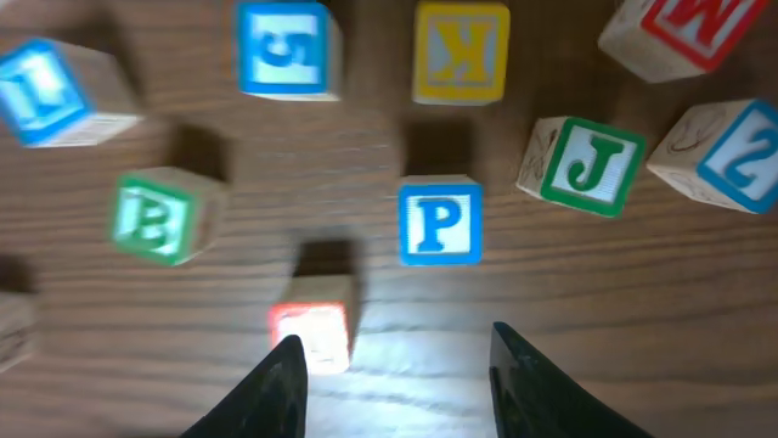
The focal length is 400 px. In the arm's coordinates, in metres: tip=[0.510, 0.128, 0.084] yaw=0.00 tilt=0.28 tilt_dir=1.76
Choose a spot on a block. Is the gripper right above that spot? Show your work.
Block: pixel (68, 105)
Going straight down, the gripper lands at: (396, 265)
Gap right in the image ~ -0.119 m
Gap up in the image ~ 0.068 m
Image right, in the arm's axes = (cos(yaw), sin(yaw)) = (cos(0.00), sin(0.00)) = (1.000, 0.000)
Image up, in the arm's axes = (-sin(yaw), cos(yaw)) = (0.000, 1.000)
Move = gap right * image right + gap up * image up = -0.119 * (1.000, 0.000) + 0.068 * (0.000, 1.000) = (-0.119, 0.068) m
Target = tip + move = (0.510, 0.128) + (-0.119, 0.068) = (0.391, 0.196) m
Distance to move = sqrt((-0.119)**2 + 0.068**2) = 0.137 m
Lined up (within 0.02 m)? 0.137 >= 0.02, so no
